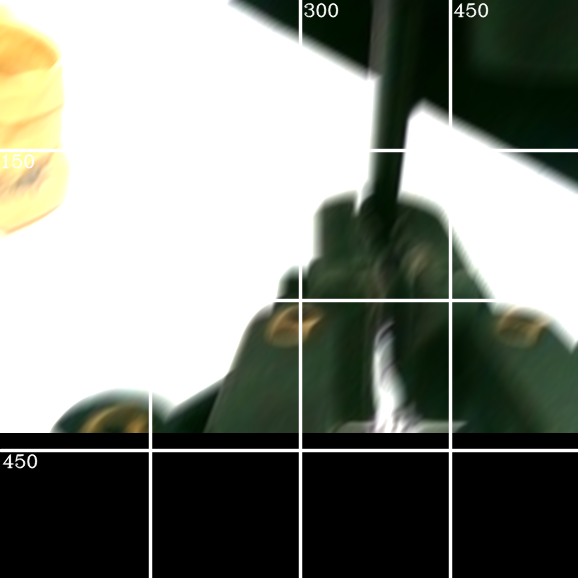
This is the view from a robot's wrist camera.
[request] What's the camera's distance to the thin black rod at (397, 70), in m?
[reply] 0.083 meters
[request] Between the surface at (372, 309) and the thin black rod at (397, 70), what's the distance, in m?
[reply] 0.037 meters
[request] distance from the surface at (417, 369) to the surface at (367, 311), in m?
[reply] 0.012 meters
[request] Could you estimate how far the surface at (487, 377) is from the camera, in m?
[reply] 0.067 meters
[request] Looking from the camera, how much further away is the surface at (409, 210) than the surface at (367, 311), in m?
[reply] 0.028 meters
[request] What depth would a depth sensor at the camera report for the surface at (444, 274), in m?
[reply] 0.082 meters
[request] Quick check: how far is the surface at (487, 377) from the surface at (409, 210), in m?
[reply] 0.046 meters
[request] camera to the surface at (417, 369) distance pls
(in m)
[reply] 0.082 meters
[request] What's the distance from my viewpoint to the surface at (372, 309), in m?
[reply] 0.080 meters
